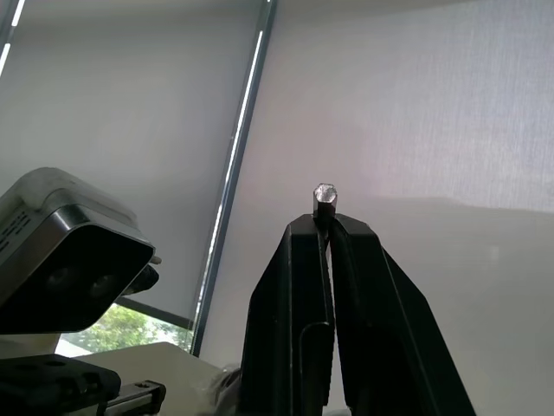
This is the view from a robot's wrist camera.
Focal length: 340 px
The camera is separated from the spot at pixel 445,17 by 61.4 centimetres.
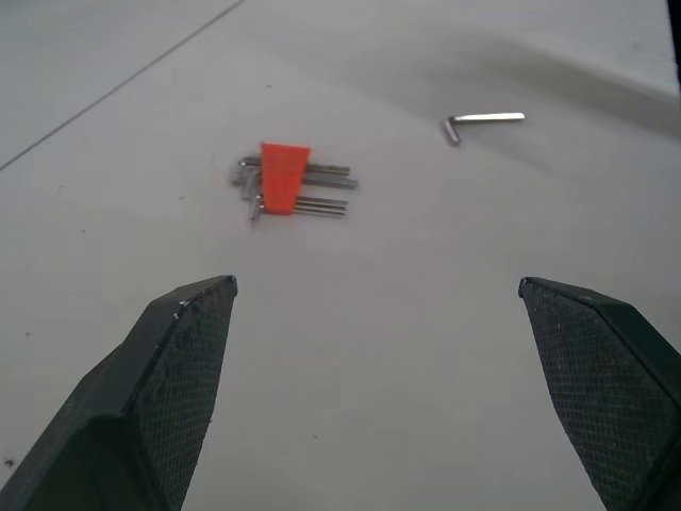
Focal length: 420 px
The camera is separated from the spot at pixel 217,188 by 22.2 centimetres.
